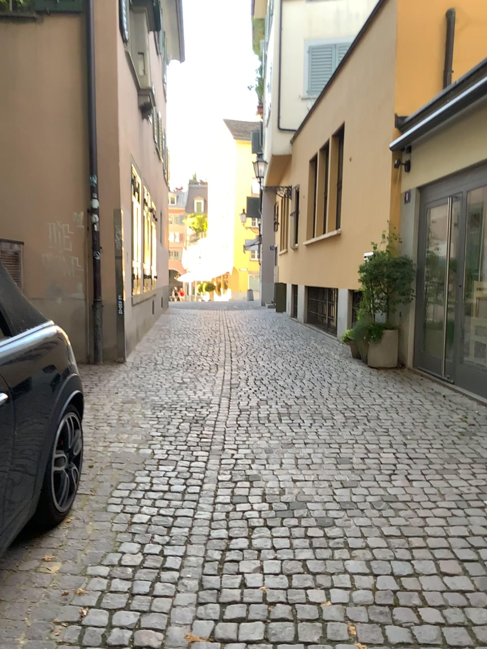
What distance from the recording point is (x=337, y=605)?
2105mm

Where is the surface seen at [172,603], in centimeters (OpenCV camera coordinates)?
(-28, 113, 213)

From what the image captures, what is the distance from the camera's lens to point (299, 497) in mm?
3102

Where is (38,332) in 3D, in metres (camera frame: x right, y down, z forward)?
(-0.89, 0.06, 2.35)

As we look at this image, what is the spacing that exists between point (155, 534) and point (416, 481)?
1.61 meters

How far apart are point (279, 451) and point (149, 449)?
94 cm

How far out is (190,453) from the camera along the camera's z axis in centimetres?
387

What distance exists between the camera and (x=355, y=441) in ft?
13.4

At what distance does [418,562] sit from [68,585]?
1496mm

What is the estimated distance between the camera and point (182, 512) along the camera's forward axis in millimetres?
2922

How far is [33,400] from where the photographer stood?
222 centimetres

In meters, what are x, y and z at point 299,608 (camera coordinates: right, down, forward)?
(0.22, 1.13, 2.10)

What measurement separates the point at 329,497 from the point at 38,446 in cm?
167

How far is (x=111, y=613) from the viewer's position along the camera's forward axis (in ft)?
6.76

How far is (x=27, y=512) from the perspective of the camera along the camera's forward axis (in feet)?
6.95

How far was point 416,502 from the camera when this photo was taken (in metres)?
2.98
